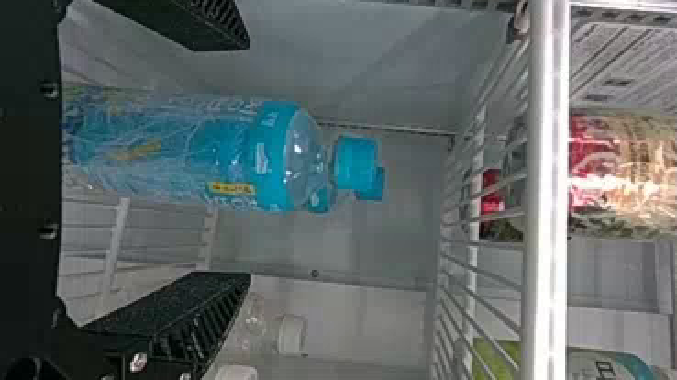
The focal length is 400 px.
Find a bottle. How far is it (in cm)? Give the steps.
Position in the image: (665, 182)
Endpoints: (673, 116), (673, 237)
Size in the image = 237 - 116 = 121 px
Physical size: about 5.7 cm
Distance = focal length * physical size / size in the image = 400 * 5.7 / 121 = 18.8 cm
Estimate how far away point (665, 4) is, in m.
0.204
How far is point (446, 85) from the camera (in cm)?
34.0
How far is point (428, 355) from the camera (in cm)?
45.8
